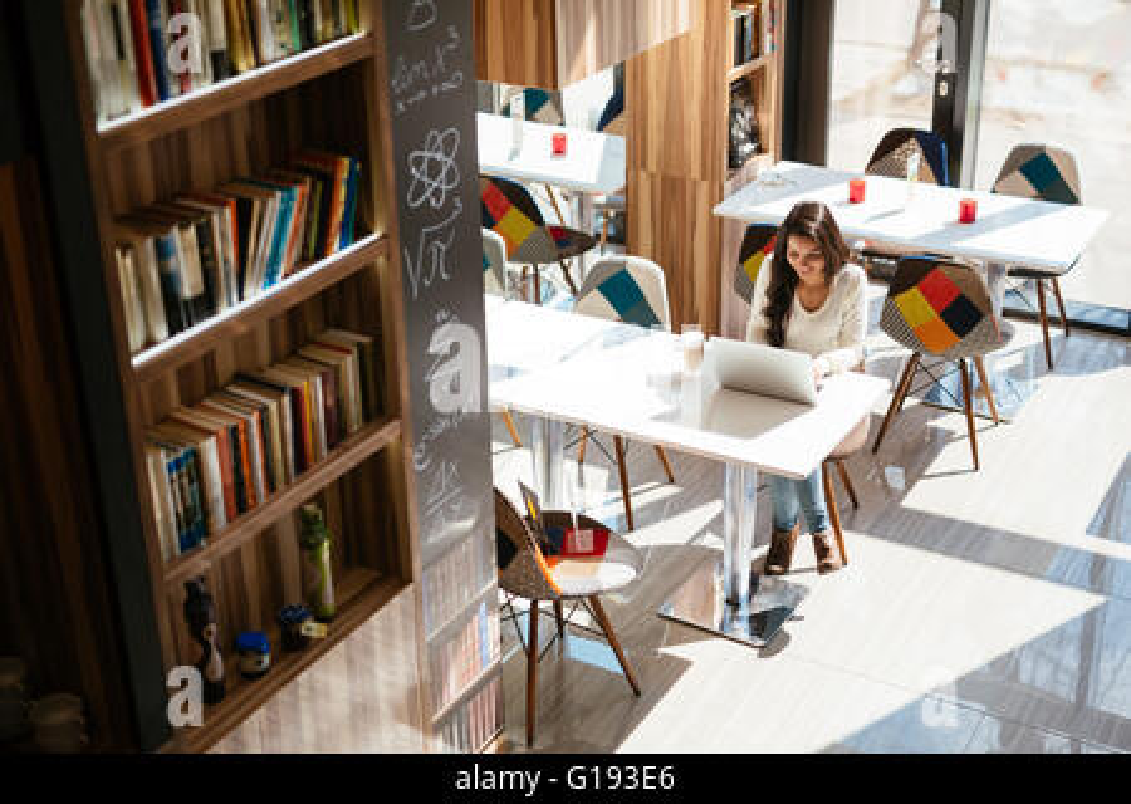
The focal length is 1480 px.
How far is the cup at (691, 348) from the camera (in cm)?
505.5
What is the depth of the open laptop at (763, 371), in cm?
491.8
